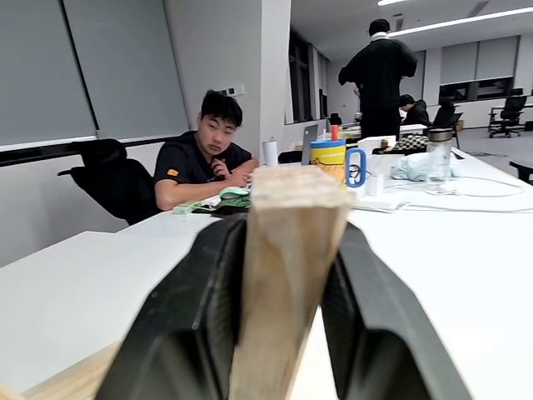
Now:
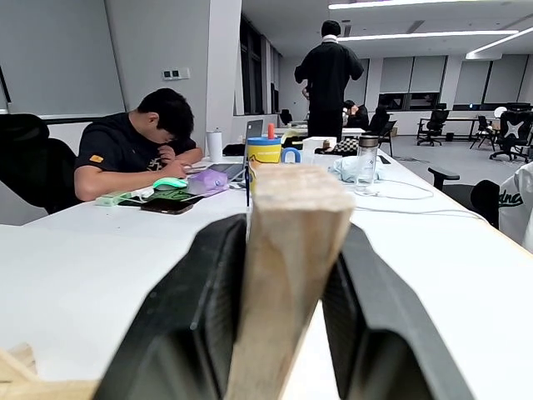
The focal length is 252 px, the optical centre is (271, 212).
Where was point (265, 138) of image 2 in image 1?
[328, 141]
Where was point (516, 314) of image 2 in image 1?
out of view
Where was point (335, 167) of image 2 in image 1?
[399, 166]
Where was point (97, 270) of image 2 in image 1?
hidden
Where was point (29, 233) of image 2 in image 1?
[123, 239]
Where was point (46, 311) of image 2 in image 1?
hidden
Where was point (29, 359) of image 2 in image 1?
hidden
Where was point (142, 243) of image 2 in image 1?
hidden
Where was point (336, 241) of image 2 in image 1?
on the gripper
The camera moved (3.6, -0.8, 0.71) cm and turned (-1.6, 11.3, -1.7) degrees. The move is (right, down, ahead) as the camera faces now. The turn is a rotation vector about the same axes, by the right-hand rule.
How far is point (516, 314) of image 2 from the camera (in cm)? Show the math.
Match in image 1: out of view, so can't triangulate
Depth ≈ 33.2 cm
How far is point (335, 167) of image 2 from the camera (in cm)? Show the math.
Match in image 1: (399, 166)
Lens distortion: small
With the camera's turn undone = (399, 166) rotated by (1.6, -11.3, 1.7) degrees = (343, 165)
Shift in x = 343 − 335 = 8 px, too small to triangulate
Depth ≈ 105.1 cm
